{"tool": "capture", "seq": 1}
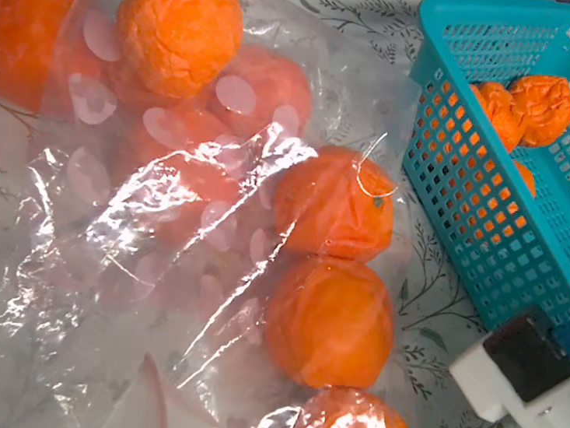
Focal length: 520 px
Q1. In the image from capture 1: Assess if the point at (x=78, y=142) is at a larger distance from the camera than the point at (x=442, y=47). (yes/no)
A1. No.

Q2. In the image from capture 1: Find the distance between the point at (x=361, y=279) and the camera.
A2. Roughly 29.3 cm.

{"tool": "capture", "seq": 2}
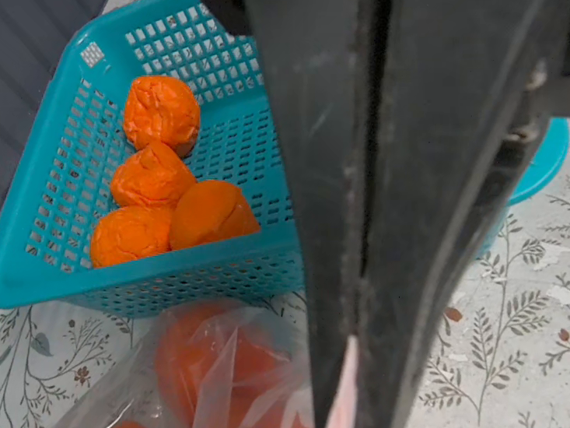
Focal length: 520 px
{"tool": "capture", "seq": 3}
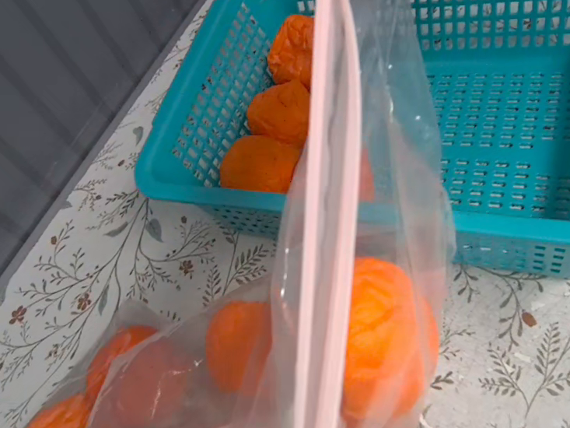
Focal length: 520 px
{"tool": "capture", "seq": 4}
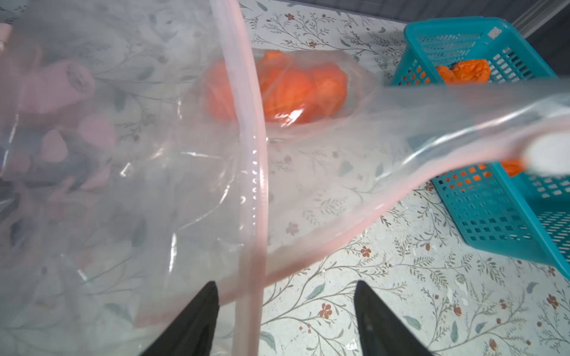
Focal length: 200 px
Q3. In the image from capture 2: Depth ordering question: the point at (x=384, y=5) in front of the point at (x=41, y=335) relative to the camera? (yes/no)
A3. Yes.

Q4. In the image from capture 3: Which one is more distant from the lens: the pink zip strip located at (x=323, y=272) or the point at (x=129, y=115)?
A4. The point at (x=129, y=115) is the more distant one.

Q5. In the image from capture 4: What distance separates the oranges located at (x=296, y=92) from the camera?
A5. I'd estimate 18.8 cm.

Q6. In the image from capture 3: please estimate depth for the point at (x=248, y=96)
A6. Approximately 49.7 cm.

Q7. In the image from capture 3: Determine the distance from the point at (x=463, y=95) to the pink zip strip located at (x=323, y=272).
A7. Around 41.7 cm.

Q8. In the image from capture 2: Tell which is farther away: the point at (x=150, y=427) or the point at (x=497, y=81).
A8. I'd go with the point at (x=150, y=427).

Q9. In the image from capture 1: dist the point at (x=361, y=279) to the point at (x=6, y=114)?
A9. Estimated: 23.1 cm.

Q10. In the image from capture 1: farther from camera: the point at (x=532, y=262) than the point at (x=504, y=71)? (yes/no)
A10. No.

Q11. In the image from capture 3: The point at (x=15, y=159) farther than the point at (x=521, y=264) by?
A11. Estimated 22.6 cm.

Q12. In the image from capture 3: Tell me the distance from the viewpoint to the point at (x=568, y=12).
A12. Maybe 42.7 cm.

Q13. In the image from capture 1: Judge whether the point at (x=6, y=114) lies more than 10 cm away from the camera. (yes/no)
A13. Yes.

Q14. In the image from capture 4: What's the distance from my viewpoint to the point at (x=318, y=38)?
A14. Close to 39.9 cm.

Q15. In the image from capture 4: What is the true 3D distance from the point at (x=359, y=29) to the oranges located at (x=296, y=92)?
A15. That's roughly 37.2 cm.

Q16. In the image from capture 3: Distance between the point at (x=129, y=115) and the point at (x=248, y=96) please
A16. Estimated: 19.2 cm.

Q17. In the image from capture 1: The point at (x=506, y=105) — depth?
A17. About 46.9 cm from the camera.

